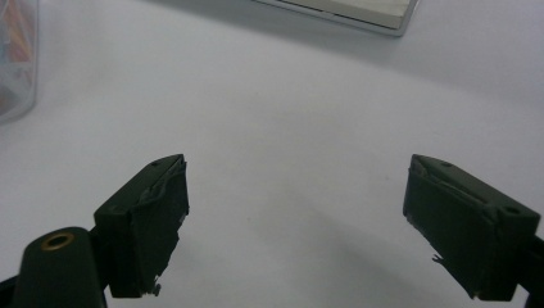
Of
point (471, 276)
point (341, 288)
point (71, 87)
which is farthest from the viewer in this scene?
point (71, 87)

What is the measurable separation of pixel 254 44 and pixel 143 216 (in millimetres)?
171

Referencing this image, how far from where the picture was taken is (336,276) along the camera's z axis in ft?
0.390

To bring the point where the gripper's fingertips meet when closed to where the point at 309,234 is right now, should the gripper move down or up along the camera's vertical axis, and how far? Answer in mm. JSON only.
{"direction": "down", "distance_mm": 31}

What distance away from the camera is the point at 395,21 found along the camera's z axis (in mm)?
200

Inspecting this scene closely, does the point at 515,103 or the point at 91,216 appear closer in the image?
the point at 91,216

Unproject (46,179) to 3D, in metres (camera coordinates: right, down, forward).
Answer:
(-0.122, 0.014, 0.150)

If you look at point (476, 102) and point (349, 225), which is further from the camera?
point (476, 102)

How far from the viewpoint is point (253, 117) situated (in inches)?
6.63

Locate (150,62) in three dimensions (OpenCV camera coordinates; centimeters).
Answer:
(-8.6, -6.5, 19.9)

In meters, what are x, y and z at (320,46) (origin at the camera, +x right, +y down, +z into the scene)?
(0.035, -0.078, 0.202)

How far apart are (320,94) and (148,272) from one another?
14.2cm

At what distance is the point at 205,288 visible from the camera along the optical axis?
0.387 feet

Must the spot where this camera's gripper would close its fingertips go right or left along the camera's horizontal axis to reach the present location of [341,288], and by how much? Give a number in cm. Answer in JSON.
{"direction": "right", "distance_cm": 2.1}

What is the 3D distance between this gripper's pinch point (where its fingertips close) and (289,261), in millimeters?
42

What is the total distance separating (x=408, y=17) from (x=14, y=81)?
0.282 metres

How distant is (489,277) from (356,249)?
63mm

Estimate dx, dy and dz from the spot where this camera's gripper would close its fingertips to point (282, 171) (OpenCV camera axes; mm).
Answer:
(-3, 3, 35)

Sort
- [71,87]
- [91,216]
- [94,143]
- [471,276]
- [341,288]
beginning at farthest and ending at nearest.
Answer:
[71,87] > [94,143] > [91,216] > [341,288] > [471,276]

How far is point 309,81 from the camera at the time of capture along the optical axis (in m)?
0.183

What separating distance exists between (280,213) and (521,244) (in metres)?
0.090

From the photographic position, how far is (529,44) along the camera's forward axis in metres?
0.198

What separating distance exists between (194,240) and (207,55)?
132 mm

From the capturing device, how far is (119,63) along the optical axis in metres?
0.198

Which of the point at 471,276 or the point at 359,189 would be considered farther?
the point at 359,189

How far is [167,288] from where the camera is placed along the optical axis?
0.389 ft

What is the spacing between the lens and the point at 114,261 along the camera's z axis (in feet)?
0.208
